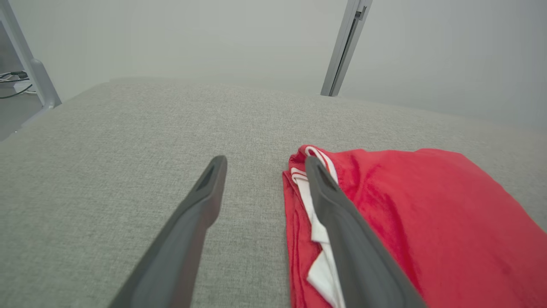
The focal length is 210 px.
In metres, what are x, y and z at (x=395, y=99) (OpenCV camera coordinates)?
(0.424, -0.164, 0.729)

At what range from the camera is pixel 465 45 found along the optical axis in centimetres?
61.3

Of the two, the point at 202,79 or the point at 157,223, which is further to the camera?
the point at 202,79

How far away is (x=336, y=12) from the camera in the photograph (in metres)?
0.57

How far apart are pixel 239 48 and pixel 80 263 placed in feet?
2.06

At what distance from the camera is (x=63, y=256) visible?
0.444 feet

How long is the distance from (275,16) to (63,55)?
723mm

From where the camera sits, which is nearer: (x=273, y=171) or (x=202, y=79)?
(x=273, y=171)

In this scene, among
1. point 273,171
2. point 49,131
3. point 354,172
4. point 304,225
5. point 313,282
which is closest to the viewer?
point 313,282

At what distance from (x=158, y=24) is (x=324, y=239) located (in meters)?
0.73

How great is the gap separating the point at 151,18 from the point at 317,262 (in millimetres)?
745

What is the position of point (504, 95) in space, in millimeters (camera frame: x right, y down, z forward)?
(795, -176, 688)

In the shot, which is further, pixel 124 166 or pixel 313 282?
pixel 124 166

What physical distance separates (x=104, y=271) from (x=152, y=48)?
0.70m

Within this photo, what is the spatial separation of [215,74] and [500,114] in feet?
3.35

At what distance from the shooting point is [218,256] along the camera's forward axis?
5.76 inches

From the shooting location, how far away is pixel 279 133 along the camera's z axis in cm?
27.1

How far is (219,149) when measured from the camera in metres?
0.23

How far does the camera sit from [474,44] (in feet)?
1.99

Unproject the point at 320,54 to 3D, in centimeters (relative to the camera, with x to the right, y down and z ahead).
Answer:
(14.5, -27.9, 64.0)

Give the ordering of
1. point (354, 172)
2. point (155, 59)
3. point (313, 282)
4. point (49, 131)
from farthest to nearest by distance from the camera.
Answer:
point (155, 59) > point (49, 131) > point (354, 172) > point (313, 282)

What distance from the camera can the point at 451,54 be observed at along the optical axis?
63.0 centimetres

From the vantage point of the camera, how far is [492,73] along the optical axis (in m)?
0.65
